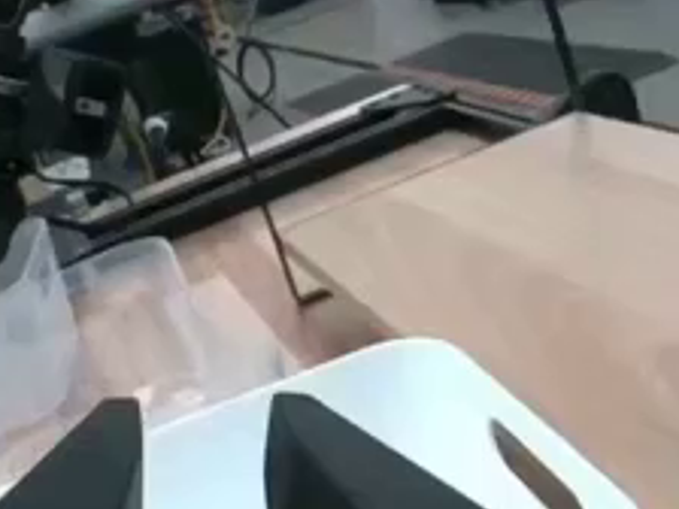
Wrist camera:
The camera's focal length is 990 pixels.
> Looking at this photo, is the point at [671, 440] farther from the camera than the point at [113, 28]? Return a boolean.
false
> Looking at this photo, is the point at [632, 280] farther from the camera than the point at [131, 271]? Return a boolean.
false
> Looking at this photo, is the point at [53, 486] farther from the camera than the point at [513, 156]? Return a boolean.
false
